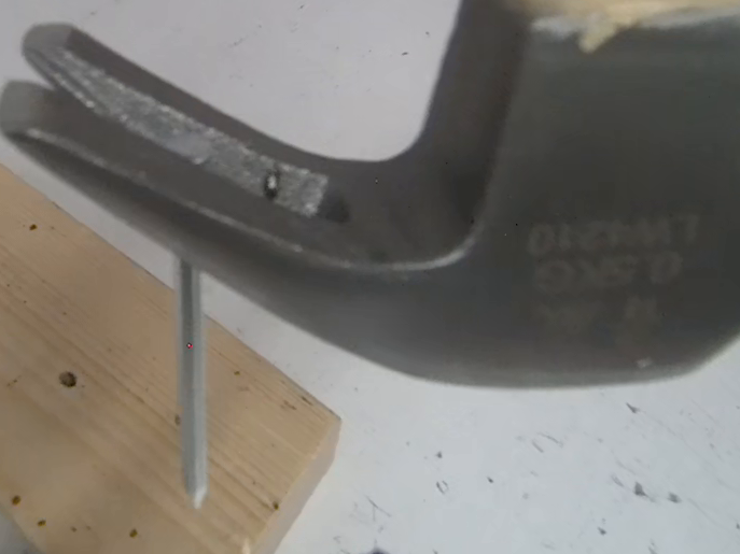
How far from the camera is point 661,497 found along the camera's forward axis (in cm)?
26.6

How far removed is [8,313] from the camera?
21.8 cm

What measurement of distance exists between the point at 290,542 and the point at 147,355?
7.1cm

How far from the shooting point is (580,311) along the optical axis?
95 millimetres

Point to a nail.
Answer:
(190, 394)

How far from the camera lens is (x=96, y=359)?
215 millimetres

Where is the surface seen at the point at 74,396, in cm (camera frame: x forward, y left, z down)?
(20.9, 8.8, 3.4)

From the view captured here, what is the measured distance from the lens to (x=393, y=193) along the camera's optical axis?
9.5cm

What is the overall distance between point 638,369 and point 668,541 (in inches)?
6.99

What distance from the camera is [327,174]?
0.312 ft

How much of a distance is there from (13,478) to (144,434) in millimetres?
38

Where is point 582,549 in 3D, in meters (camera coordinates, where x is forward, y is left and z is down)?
(0.254, -0.059, 0.075)

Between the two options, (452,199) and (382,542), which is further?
(382,542)

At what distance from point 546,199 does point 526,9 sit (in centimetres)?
2.0

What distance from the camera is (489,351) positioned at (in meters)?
0.10

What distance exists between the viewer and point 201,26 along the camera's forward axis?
351mm

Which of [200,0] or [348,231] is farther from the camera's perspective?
[200,0]

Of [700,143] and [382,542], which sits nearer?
[700,143]
